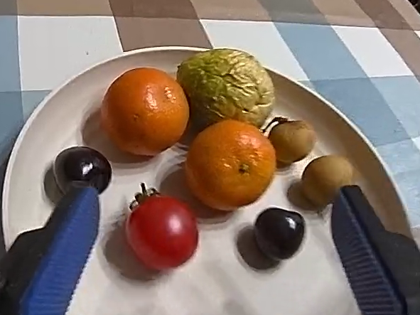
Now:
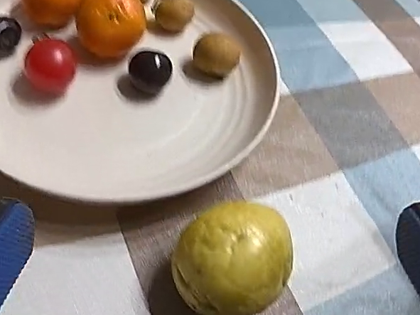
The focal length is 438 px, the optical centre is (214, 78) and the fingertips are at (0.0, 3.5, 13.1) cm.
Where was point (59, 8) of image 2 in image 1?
[160, 140]
